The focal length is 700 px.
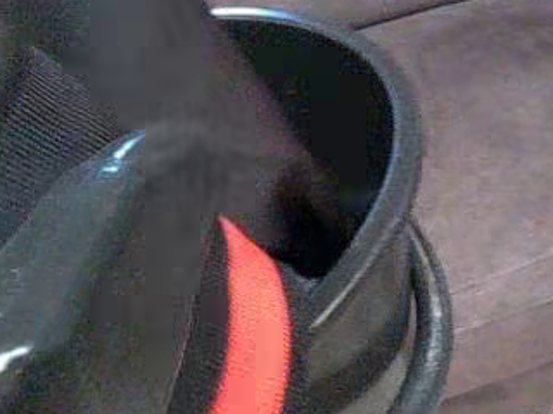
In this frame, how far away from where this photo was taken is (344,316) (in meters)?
0.211

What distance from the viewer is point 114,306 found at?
0.230 feet

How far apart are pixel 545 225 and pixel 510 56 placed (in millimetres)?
254

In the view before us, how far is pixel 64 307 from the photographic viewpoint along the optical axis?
6.4 centimetres

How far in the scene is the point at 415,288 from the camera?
0.274 m

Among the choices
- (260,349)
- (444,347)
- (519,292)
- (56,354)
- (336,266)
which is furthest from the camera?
(519,292)

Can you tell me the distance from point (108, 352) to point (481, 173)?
61.4 cm

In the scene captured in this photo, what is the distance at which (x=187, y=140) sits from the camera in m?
0.092

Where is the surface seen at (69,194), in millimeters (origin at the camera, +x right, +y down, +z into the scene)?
(-22, -2, 78)

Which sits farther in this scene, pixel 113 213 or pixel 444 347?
pixel 444 347

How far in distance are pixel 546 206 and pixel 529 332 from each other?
0.125m

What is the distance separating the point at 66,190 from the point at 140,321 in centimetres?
1.7

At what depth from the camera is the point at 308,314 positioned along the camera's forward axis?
0.187m

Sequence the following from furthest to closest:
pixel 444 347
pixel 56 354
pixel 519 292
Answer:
pixel 519 292, pixel 444 347, pixel 56 354

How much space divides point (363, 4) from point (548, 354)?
1.698ft

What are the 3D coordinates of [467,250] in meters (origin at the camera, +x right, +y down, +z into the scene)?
(0.172, 0.039, 0.616)

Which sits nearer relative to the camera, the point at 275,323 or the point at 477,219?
the point at 275,323

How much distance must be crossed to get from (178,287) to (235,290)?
49 millimetres

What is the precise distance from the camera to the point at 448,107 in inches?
28.22

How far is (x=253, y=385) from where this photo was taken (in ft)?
0.429

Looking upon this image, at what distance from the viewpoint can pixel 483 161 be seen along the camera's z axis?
651mm

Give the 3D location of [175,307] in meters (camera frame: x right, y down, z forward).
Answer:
(-0.012, 0.012, 0.086)

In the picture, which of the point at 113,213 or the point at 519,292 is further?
the point at 519,292
